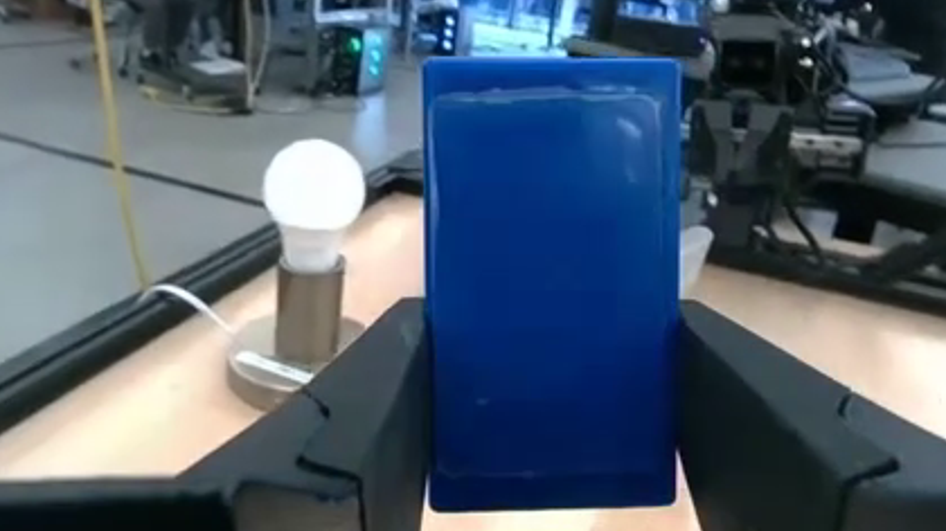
Can you tell whether the flat blue box at [555, 282] is broader than 2.2 centimetres? Reply YES or NO.
Answer: YES.
What's the distance from my viewpoint to the flat blue box at [555, 282], in centimetres? No need to be exact.
Answer: 10 centimetres.
I need the length of the flat blue box at [555, 282]. (in centimetres) No need to be exact.
Answer: 6 centimetres.
